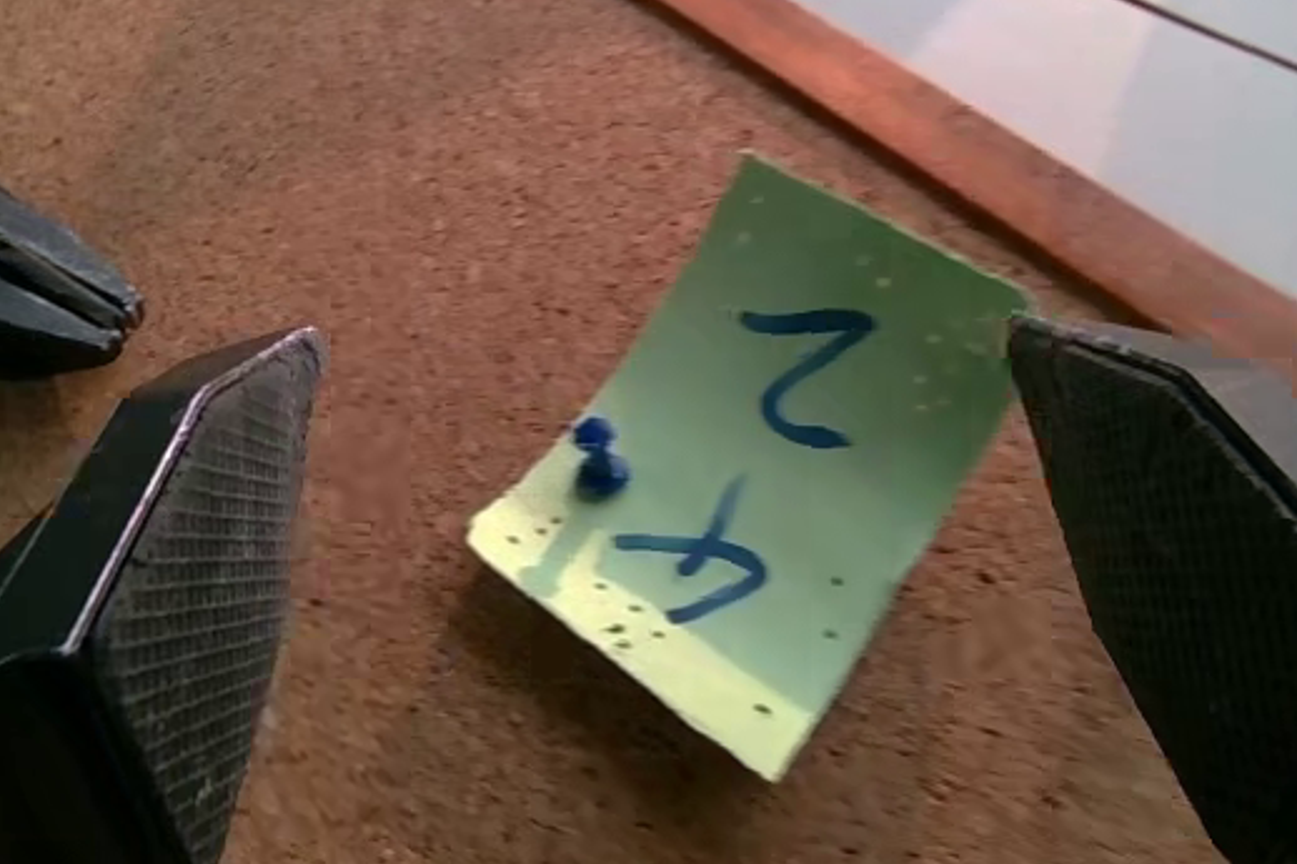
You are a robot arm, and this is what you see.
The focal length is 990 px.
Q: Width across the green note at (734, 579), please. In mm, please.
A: That'd be about 68 mm.
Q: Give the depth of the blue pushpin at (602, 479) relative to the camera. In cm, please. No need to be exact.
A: 14 cm or so.
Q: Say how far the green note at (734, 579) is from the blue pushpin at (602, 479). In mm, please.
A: The distance is about 23 mm.
